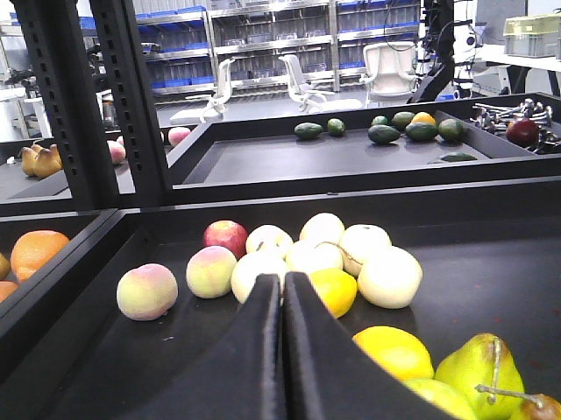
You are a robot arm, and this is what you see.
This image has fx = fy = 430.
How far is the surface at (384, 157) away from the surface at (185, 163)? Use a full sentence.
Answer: The distance from the surface at (384, 157) to the surface at (185, 163) is 55.5 centimetres.
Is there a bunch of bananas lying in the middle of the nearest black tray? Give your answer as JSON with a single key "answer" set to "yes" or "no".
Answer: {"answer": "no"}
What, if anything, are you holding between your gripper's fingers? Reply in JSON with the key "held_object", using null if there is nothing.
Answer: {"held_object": null}
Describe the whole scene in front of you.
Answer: Your dark gripper reaches over a black tray holding pale round fruit, a red one, some bright yellow ones and a yellow-green pear-shaped one. Other black trays beside and behind it hold more produce, including orange fruit on the left and dark green items at the back. In the background are white chairs and metal shelving with blue edges.
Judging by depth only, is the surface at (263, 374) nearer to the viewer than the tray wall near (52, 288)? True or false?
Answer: true
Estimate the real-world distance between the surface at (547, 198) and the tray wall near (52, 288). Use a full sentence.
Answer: As the crow flies, the surface at (547, 198) to the tray wall near (52, 288) is 80.9 centimetres.
